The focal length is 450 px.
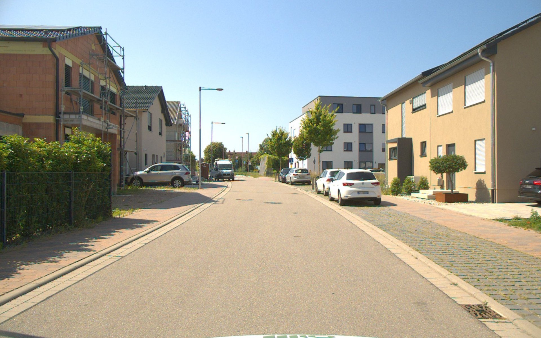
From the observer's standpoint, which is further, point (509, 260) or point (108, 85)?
point (108, 85)

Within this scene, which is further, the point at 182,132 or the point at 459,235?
the point at 182,132

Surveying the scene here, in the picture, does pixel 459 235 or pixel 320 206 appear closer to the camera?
pixel 459 235

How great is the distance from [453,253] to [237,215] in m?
7.70

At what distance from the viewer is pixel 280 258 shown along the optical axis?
7.80 m

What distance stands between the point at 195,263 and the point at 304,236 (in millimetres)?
3601

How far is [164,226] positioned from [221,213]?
3512mm

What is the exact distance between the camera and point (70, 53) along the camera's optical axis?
1949cm

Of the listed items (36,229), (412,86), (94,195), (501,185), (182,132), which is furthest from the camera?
(182,132)

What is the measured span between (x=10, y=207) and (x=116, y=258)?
2.35 metres

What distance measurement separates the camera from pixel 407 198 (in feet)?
71.2

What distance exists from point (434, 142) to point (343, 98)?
4825 cm

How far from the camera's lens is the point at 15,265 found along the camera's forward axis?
654 cm

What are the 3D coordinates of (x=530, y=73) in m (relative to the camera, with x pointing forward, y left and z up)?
(18.36, -10.33, 3.58)

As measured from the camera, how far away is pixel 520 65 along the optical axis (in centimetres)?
1833

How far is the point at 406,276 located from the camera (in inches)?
263

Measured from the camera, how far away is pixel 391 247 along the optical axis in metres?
9.14

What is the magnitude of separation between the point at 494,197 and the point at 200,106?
61.6ft

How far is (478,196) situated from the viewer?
19.8 metres

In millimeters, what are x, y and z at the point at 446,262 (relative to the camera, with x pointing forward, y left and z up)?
(7449, -2801, -1511)

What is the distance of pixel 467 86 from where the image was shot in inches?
827

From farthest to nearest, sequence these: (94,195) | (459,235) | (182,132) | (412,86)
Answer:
1. (182,132)
2. (412,86)
3. (94,195)
4. (459,235)

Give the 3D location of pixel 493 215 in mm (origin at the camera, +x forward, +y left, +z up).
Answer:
(13875, -6661, -1447)
